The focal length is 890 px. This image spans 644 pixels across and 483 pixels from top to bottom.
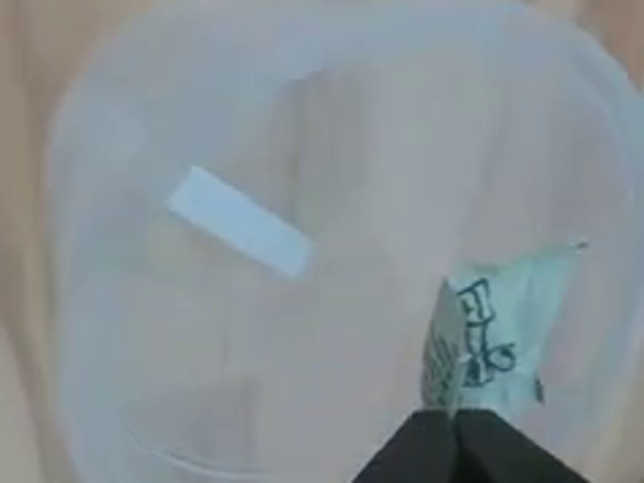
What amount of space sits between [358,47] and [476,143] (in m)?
0.049

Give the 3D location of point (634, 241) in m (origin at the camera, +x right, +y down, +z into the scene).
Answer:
(0.105, 0.000, 0.294)

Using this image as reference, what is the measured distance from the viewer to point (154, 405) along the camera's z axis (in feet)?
0.779

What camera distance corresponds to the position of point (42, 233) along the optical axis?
204 mm

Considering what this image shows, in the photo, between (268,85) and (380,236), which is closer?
(268,85)

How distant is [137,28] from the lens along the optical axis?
195mm

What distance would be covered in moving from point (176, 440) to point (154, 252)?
2.30 inches

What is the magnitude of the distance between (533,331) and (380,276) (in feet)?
0.429

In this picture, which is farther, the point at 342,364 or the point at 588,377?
the point at 588,377

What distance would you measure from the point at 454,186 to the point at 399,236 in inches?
0.82

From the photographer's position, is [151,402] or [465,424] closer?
[465,424]

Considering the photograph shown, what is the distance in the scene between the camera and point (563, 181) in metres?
0.268

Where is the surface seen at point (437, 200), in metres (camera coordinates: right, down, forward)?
(0.033, -0.011, 0.250)

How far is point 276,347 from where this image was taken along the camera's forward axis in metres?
0.247

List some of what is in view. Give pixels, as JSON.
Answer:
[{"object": "clear cup", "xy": [342, 287]}]

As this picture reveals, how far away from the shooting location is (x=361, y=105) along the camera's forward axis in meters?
0.226

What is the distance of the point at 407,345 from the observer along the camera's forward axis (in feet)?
0.879

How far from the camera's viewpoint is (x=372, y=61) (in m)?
0.223
